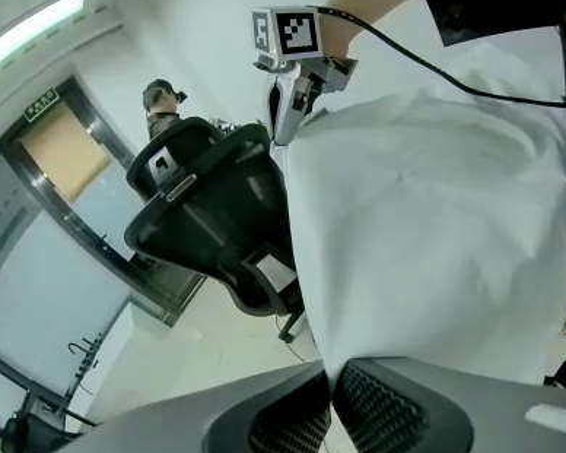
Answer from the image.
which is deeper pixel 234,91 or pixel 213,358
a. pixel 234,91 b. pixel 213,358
a
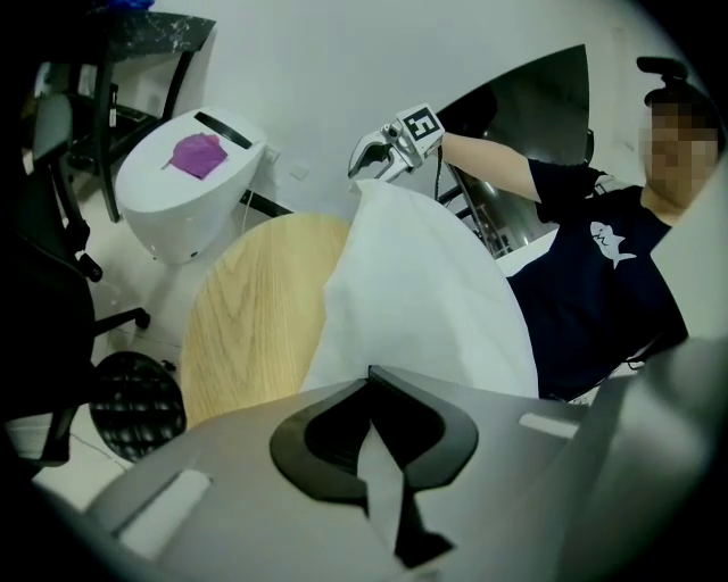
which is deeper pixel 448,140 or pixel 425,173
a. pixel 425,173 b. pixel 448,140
a
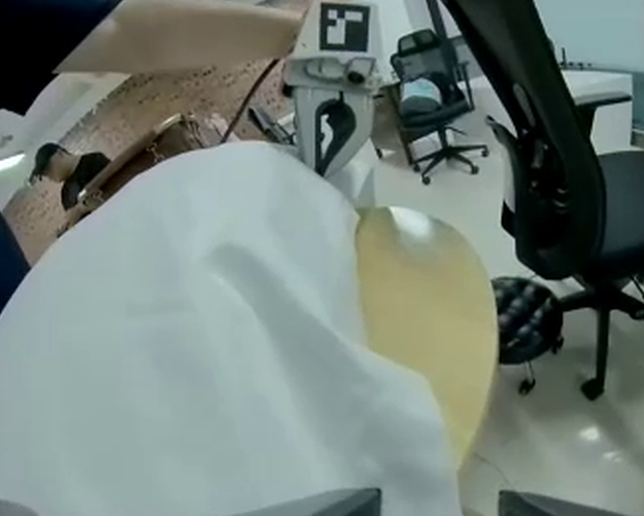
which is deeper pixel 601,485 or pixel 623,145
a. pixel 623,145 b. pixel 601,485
a
